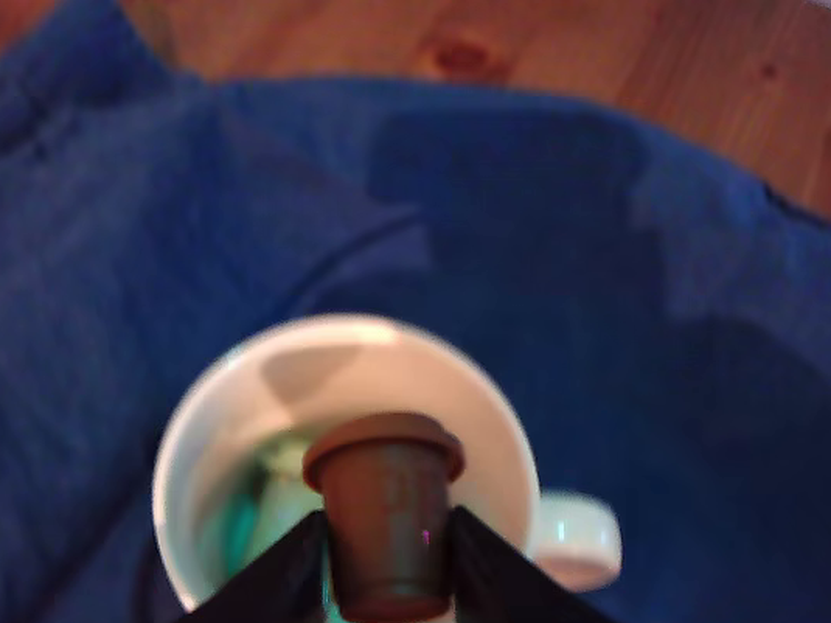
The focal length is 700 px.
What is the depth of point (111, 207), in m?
0.203
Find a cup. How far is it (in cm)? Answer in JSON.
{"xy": [306, 376], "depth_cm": 16.8}
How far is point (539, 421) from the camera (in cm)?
23.3
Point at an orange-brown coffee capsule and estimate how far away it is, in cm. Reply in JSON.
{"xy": [381, 469], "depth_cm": 11.3}
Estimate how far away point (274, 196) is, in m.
0.228
